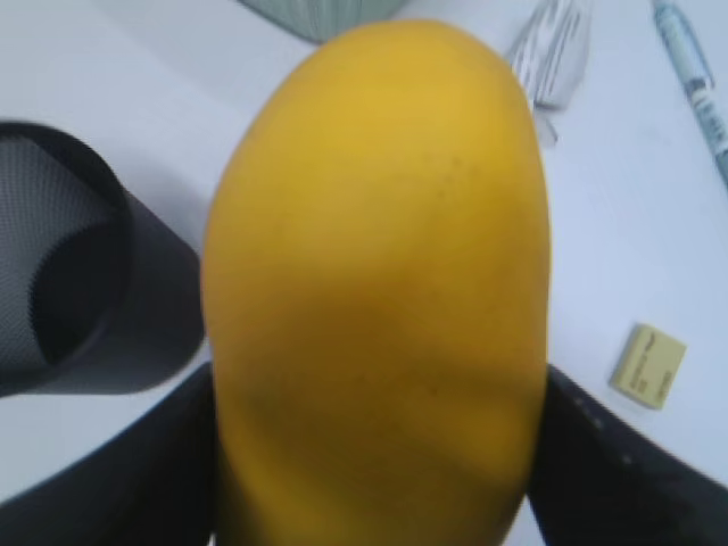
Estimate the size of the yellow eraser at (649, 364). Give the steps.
Physical span ≈ 3.2 cm
Edge pixels: (634, 399), (663, 333)
Apparent span = √((663 − 634)² + (399 − 333)²) = 72 px
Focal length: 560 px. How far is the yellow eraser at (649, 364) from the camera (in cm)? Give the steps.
Distance from the camera = focal length × physical span ÷ apparent span = 560 × 3.2 ÷ 72 = 24.9 cm
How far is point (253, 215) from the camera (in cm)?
8.1
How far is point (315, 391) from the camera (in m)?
0.080
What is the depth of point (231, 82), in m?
0.275
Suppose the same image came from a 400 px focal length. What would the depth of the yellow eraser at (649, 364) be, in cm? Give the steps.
Distance from the camera = focal length × physical span ÷ apparent span = 400 × 3.2 ÷ 72 = 17.8 cm
